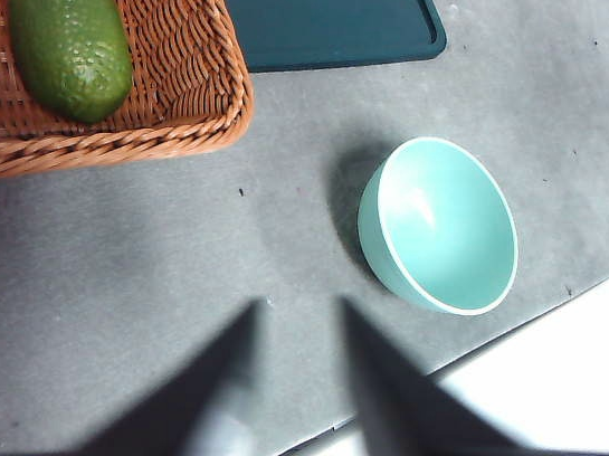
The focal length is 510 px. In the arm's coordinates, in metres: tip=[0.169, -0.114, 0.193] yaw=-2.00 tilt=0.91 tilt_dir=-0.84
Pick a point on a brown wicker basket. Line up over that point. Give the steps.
Brown wicker basket: at (189, 103)
Spot straight below the gripper: (148, 379)
Gap right in the picture ≈ -0.003 m
Gap up in the picture ≈ 0.146 m
Picture right, in the arm's axes = (cos(yaw), sin(yaw)) = (cos(-2.00), sin(-2.00)) = (-0.416, -0.909)
Picture up, in the arm's axes = (-sin(yaw), cos(yaw)) = (0.909, -0.416)
Move = gap right × picture right + gap up × picture up = -0.003 × (-0.416, -0.909) + 0.146 × (0.909, -0.416) = (0.134, -0.058) m
Goal = tip + move = (0.169, -0.114) + (0.134, -0.058) = (0.303, -0.172) m
Length of the move = √(0.134² + (-0.058)²) = 0.146 m
Lined up to begin with (within 0.02 m)? 0.146 ≥ 0.02, so no
